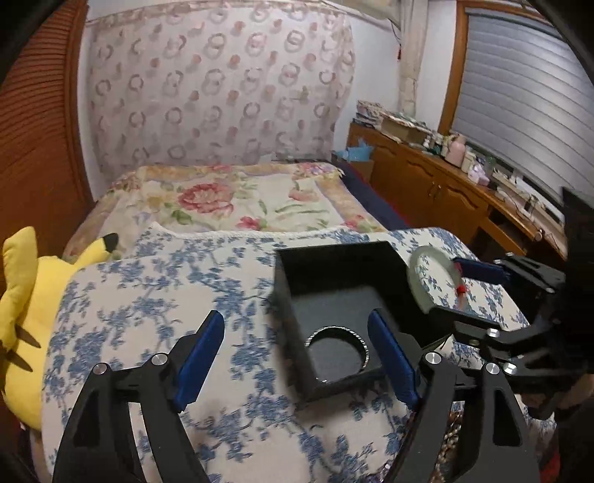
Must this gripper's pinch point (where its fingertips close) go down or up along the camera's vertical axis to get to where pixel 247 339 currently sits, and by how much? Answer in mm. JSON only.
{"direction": "down", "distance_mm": 45}

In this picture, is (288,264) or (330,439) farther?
(288,264)

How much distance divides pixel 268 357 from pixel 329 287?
10.3 centimetres

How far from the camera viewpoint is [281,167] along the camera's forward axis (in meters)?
1.270

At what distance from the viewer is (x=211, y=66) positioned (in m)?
1.236

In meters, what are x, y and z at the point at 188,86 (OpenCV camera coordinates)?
(-0.845, -1.292, 1.273)

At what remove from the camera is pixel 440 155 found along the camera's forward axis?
4.653 feet

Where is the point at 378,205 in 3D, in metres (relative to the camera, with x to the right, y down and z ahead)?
(0.400, -0.232, 1.060)

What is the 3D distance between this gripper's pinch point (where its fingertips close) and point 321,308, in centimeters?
10.6

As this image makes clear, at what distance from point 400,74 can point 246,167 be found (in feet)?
6.023

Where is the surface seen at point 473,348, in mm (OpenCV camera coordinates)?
(220, 119, 202)

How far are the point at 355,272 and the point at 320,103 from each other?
1.986m

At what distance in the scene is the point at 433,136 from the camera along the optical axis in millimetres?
1444

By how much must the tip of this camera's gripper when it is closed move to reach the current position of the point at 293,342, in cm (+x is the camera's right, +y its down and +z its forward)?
(-0.2, 3.6, 4.1)

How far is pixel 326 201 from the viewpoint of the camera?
1020 millimetres

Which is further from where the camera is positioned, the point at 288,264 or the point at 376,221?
the point at 376,221

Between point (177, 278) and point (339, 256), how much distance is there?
0.598ft

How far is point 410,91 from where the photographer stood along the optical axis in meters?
1.485

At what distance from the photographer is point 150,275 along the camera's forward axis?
232mm

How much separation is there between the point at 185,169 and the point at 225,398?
1.245 meters

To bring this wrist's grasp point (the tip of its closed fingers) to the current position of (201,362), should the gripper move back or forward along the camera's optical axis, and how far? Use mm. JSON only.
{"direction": "back", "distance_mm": 51}

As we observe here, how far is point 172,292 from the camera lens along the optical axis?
22.0cm

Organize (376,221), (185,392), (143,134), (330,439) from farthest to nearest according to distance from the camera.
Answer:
1. (143,134)
2. (376,221)
3. (330,439)
4. (185,392)

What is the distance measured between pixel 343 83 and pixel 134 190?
6.178ft

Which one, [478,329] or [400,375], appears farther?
[478,329]

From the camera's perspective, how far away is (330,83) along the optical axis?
159.1 centimetres

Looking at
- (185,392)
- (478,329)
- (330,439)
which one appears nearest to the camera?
(185,392)
